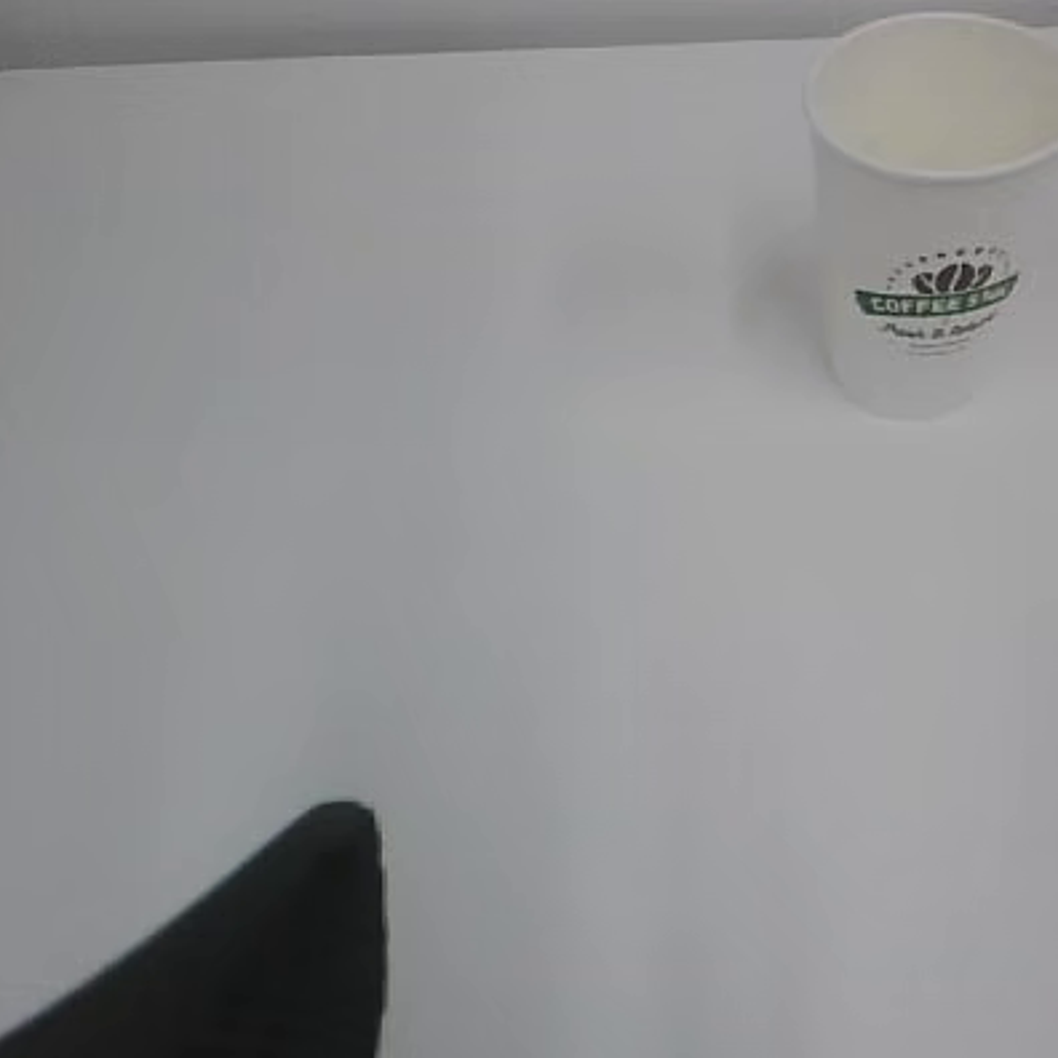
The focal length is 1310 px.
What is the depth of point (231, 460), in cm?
44.2
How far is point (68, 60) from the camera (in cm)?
63.4
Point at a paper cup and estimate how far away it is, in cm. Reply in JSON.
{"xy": [944, 207], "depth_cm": 36.3}
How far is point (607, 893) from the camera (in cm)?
34.4
